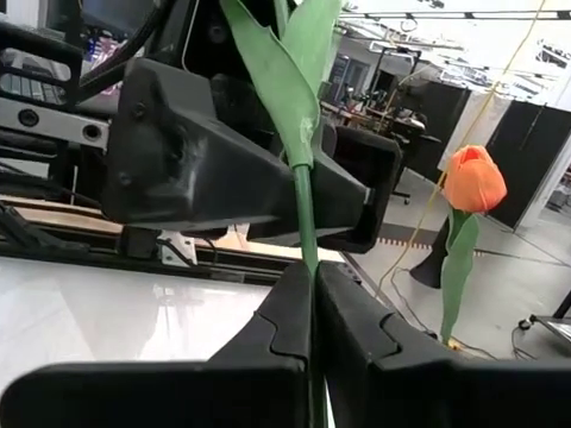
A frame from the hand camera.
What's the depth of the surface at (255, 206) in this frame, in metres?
0.13
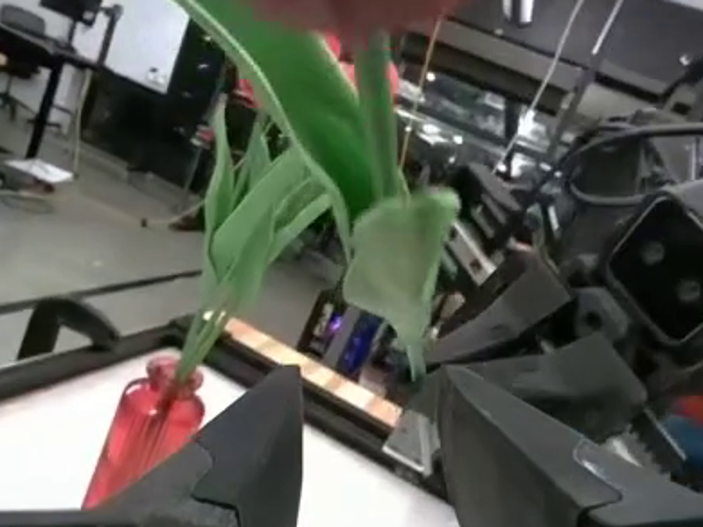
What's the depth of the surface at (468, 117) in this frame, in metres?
4.55
